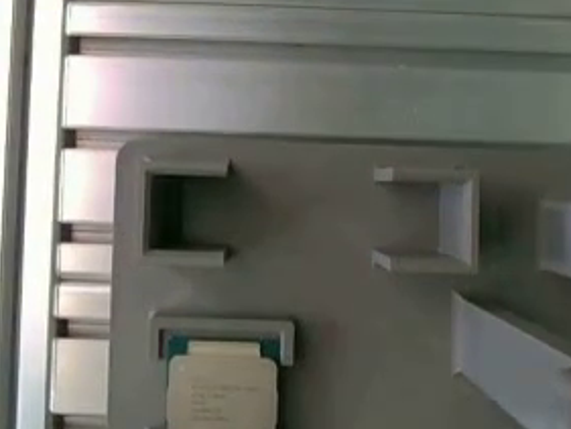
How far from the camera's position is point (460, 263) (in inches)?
11.87

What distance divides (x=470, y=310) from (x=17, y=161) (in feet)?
0.65

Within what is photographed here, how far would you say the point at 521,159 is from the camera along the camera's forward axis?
0.34m

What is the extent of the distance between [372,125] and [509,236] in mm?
73

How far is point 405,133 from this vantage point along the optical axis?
0.34 meters

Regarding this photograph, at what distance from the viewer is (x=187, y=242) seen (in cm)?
33.3

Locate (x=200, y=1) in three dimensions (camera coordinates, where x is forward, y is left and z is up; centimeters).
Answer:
(33.5, 3.6, 9.1)

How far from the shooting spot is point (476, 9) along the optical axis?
0.34m

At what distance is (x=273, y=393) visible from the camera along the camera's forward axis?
324mm

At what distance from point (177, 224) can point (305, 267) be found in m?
0.06

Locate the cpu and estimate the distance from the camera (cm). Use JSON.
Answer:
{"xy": [218, 405], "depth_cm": 32.2}

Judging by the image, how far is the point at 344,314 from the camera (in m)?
0.34

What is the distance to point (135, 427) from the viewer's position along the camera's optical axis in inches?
13.26

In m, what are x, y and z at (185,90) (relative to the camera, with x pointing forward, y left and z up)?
(0.336, 0.042, 0.053)

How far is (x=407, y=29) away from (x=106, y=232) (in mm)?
154
